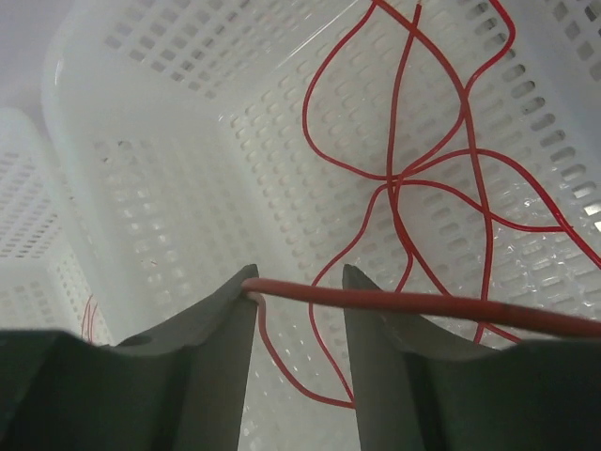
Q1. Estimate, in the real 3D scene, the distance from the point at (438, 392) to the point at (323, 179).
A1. The direct distance between the point at (438, 392) and the point at (323, 179) works out to 7.6 inches.

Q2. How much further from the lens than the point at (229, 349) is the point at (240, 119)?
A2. Depth-wise, the point at (240, 119) exceeds the point at (229, 349) by 6.7 inches.

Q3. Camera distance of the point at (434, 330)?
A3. Relative to the camera, the point at (434, 330) sits at a depth of 3.1 inches.

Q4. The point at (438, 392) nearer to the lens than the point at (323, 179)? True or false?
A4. True

